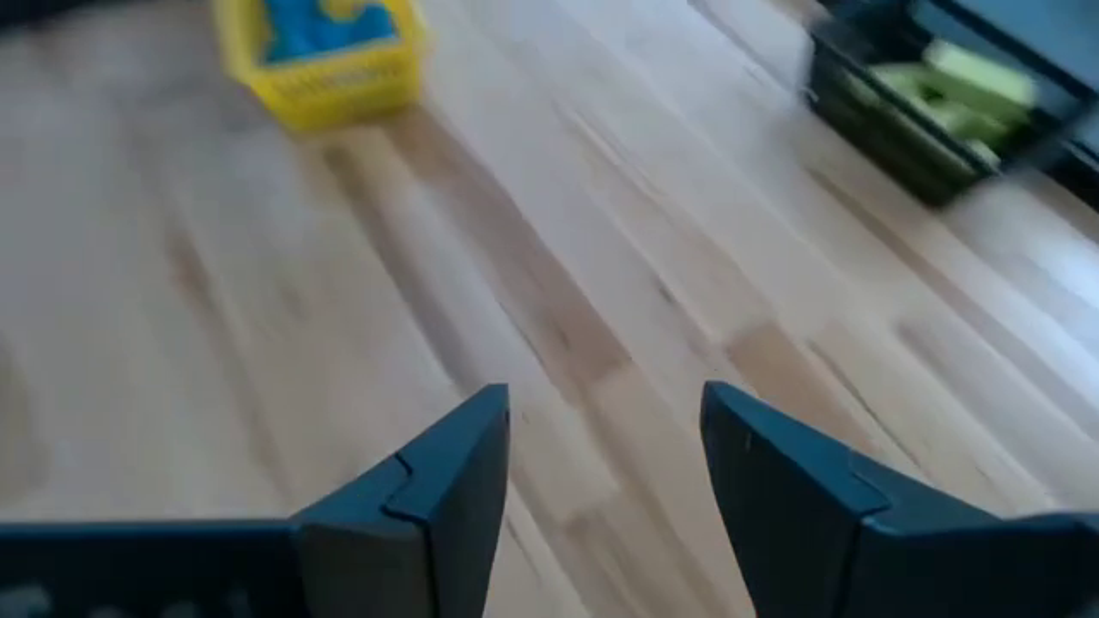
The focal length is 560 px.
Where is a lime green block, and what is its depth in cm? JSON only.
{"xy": [974, 79], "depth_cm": 35.0}
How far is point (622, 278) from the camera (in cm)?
32.6
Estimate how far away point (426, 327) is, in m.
0.306
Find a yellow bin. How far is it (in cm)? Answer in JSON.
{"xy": [330, 88], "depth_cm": 34.3}
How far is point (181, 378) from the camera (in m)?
0.287
